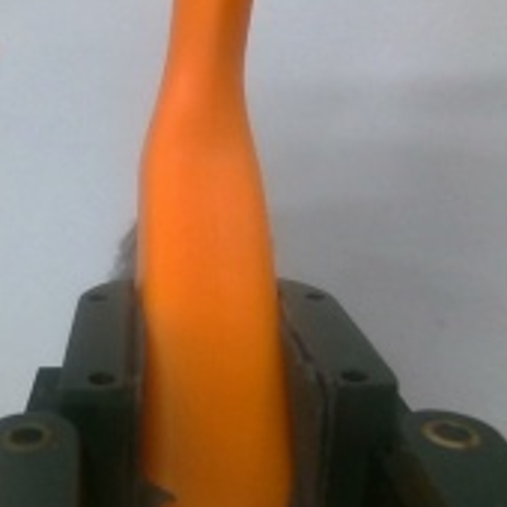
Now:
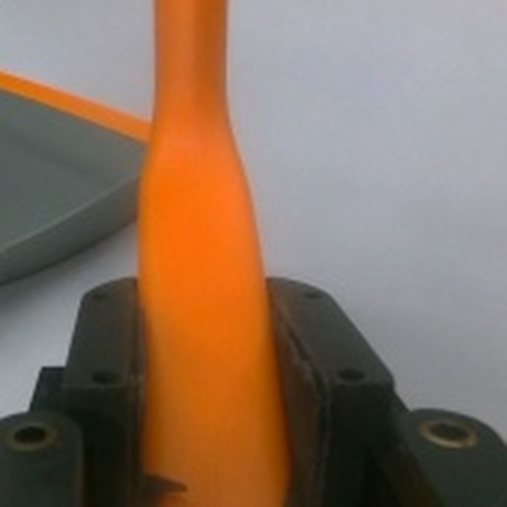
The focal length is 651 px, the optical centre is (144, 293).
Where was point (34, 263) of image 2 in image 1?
out of view
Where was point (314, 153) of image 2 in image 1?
[68, 16]
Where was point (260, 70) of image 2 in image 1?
out of view
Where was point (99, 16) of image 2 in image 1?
out of view
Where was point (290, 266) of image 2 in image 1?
[60, 112]
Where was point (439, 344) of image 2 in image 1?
hidden
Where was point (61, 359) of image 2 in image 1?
out of view
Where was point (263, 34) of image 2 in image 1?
out of view
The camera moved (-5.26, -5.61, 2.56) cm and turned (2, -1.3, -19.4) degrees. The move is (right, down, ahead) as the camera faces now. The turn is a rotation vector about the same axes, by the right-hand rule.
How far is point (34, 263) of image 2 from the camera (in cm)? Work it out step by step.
Match in image 1: out of view, so can't triangulate
Estimated depth ≈ 24.6 cm
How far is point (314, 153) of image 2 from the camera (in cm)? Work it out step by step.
Match in image 1: (68, 16)
Lens distortion: small
Corrected for the turn = (68, 16) rotated by (-2, 1.3, 19.4) degrees = (175, 35)
Parallax in x = 175 - 314 = -139 px
Pixels from centre = 175 - 144 = 31 px
Depth = (focal length * move right - pixels from centre * move ahead) / parallax = (651 * (-5.26) - 31 * 2.56) / (-139) = (-3424.26 - 79.36) / (-139) = -3503.62 / (-139) = 25.2 cm
